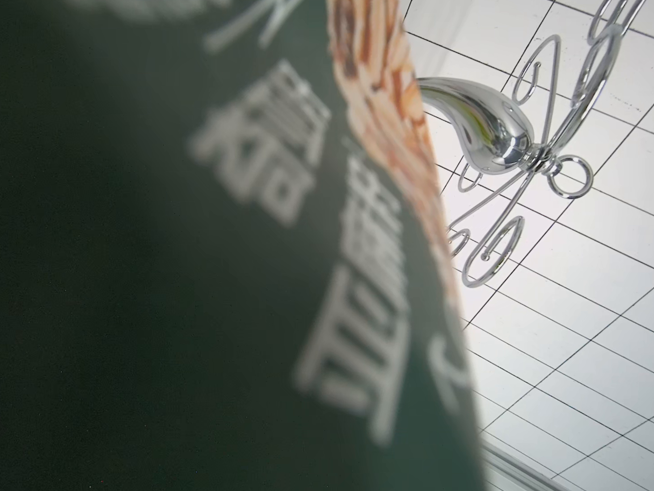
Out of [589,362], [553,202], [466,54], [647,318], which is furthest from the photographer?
[589,362]

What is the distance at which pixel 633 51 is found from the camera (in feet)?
1.35

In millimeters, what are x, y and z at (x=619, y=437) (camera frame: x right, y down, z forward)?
(618, 378, 673)

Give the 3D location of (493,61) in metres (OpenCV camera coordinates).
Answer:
(0.242, -0.249, 0.446)

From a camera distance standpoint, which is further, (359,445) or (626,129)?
(626,129)

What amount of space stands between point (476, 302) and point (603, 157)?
29.7 cm

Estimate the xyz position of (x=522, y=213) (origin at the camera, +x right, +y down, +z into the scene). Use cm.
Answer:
(32.9, -5.1, 52.4)

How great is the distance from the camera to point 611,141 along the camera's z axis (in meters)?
0.46

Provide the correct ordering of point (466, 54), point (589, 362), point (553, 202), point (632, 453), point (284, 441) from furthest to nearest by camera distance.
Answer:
point (632, 453)
point (589, 362)
point (553, 202)
point (466, 54)
point (284, 441)

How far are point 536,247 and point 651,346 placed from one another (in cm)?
27.5

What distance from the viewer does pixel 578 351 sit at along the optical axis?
0.61 metres

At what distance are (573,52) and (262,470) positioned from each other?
1.933ft

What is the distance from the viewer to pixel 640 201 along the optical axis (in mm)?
482

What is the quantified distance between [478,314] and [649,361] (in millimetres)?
297

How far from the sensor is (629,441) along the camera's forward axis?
0.67m

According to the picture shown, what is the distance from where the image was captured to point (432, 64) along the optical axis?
463 mm

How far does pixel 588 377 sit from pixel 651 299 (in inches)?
7.33

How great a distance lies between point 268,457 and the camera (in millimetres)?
47

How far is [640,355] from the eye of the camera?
58.6cm

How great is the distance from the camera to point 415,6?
0.44 metres

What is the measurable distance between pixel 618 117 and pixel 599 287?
0.27 m

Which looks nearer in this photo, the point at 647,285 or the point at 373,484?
the point at 373,484

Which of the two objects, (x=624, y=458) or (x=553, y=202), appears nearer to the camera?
(x=553, y=202)
